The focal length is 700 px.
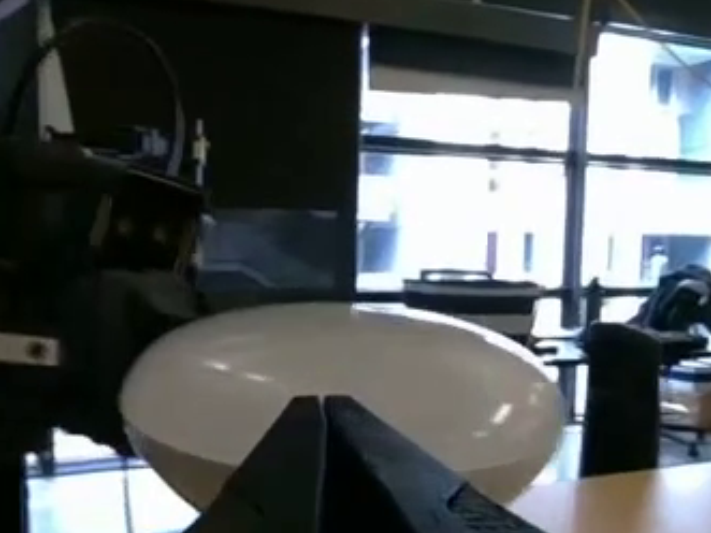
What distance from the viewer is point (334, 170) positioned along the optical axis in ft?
11.13

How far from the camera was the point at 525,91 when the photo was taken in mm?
3767

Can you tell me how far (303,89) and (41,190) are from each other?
3.12m

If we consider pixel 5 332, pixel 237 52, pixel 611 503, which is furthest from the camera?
pixel 237 52

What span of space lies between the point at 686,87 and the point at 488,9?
1.23 meters

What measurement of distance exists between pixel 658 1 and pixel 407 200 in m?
1.71

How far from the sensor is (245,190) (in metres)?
3.22

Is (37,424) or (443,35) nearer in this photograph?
(37,424)

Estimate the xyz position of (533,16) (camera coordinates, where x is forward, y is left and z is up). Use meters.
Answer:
(3.747, -0.871, 1.251)

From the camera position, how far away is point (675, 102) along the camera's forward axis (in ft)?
13.29

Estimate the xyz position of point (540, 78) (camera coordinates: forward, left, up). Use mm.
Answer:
(3791, -916, 950)

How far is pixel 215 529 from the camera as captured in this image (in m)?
0.06

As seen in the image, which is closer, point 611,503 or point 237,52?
point 611,503

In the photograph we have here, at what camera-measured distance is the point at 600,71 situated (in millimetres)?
3889

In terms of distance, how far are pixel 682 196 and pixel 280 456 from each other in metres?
4.38

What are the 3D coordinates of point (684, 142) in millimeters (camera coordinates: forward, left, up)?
(4082, -1738, 655)

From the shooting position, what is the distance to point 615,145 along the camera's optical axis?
3.94 m

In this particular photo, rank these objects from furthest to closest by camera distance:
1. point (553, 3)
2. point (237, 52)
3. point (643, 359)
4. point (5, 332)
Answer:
point (553, 3)
point (237, 52)
point (643, 359)
point (5, 332)

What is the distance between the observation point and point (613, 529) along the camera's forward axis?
0.91 m

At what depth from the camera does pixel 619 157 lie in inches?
155.83

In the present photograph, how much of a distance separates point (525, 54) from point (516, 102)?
9.38 inches

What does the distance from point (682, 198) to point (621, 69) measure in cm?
77.3

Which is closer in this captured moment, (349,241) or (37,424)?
(37,424)
